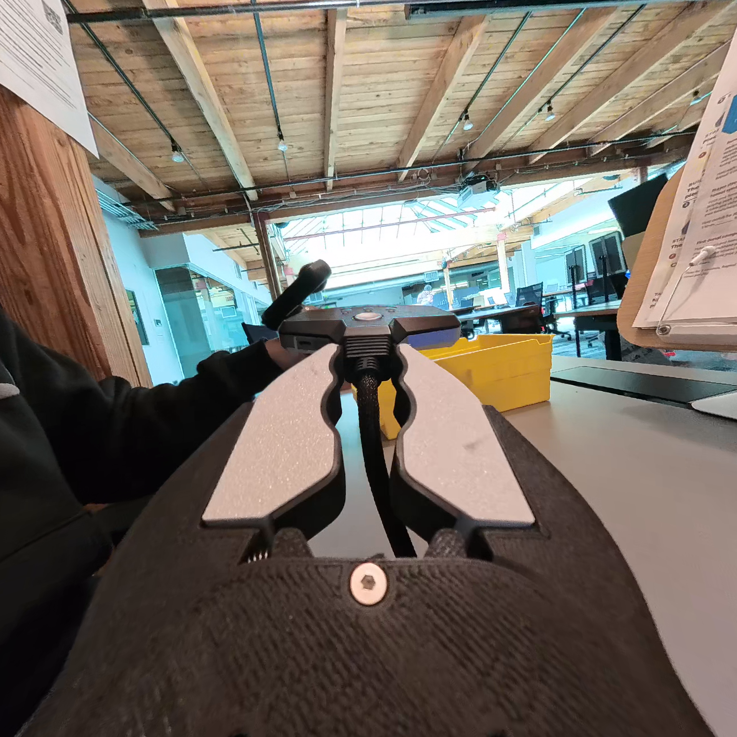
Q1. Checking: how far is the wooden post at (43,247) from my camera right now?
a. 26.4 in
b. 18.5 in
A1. a.

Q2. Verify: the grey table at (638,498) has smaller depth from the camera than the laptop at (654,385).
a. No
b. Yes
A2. b.

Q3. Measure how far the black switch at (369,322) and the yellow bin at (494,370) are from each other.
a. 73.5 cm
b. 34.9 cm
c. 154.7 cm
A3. b.

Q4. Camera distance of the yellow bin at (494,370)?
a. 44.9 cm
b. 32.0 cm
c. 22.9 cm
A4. a.

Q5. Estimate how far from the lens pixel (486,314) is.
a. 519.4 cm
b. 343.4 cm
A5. b.

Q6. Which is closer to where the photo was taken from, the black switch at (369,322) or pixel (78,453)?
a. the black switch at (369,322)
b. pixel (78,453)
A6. a.

